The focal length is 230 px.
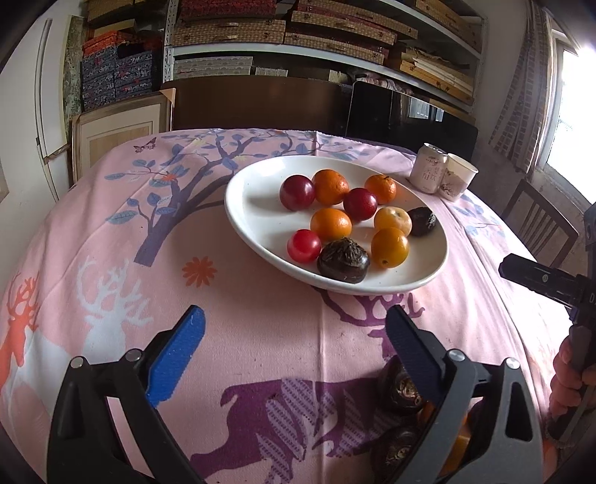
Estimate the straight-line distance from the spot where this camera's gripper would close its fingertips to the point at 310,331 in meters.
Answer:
0.04

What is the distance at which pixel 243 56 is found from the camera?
818mm

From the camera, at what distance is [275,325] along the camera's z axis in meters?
0.16

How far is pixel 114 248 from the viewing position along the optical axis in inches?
7.24

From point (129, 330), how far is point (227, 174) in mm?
253

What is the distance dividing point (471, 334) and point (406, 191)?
0.22 m

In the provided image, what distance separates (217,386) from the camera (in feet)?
0.40

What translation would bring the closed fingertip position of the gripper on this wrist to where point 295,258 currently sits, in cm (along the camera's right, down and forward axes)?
(0.1, -2.5, 5.2)

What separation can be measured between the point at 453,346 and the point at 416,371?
0.13 metres

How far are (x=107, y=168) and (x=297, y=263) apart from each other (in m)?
0.40

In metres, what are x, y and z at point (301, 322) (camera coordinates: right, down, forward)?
(0.005, 0.059, 0.166)

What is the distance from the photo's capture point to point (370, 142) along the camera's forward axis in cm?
59.3

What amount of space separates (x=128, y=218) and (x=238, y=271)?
6.38 inches

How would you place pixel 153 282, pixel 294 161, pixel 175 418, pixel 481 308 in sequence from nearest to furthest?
pixel 175 418 → pixel 153 282 → pixel 481 308 → pixel 294 161

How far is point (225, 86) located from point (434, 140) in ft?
3.88

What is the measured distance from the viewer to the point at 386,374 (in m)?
0.12

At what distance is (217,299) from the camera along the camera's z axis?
17.0 cm

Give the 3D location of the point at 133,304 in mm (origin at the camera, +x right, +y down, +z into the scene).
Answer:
(-132, 48, 150)

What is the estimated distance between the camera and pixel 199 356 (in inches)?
5.28

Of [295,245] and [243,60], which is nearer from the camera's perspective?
[295,245]

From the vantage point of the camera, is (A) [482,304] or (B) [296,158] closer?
(A) [482,304]

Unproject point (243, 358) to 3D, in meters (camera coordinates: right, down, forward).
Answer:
(-0.034, 0.076, 0.139)

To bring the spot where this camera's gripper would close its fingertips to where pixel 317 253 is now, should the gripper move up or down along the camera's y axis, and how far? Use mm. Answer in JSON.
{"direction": "up", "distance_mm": 28}

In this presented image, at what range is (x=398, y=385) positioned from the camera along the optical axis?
0.377 ft

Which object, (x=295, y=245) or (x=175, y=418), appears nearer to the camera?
(x=175, y=418)

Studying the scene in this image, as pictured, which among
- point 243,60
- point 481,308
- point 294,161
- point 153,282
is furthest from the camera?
point 243,60

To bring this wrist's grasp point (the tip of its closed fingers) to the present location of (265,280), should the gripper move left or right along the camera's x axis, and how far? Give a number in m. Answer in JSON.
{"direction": "left", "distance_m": 0.025}
